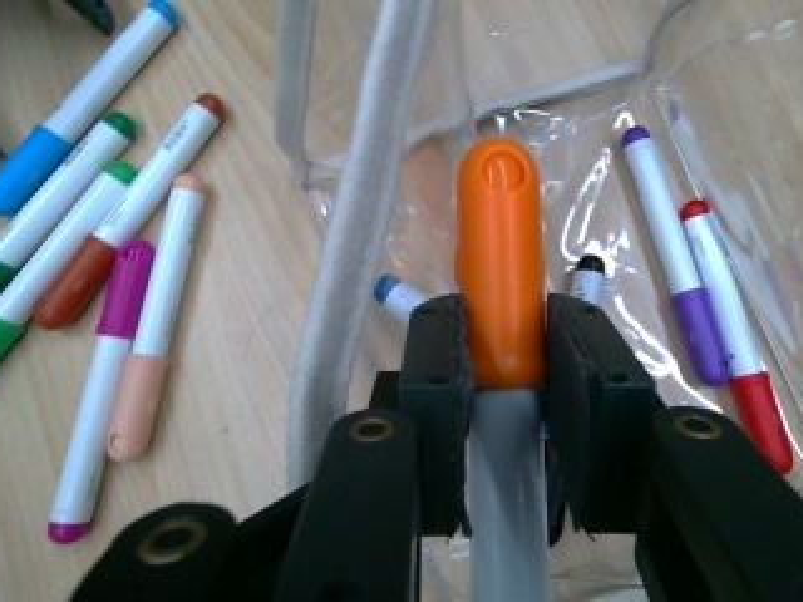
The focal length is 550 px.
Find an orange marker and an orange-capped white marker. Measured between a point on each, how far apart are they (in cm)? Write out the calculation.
Orange marker: pixel (498, 211), depth ≈ 12.4 cm
Orange-capped white marker: pixel (146, 359), depth ≈ 24.1 cm
Difference across the image ≈ 15.4 cm
Depth difference = 24.1 - 12.4 = 11.7 cm
Total distance = √(difference across the image² + depth difference²) = √(15.4² + 11.7²) = 19.3 cm
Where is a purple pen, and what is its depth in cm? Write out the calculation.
Location: (691, 297)
Edges: (633, 130), (718, 384)
Size in the image = √((718 - 633)² + (384 - 130)²) = 268 px
Real size ≈ 13.3 cm
Distance from the camera = focal length · real size / size in the image = 550 · 13.3 / 268 = 27.3 cm
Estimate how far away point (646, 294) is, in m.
0.274
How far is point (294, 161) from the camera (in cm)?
23.2
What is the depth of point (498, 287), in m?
0.117
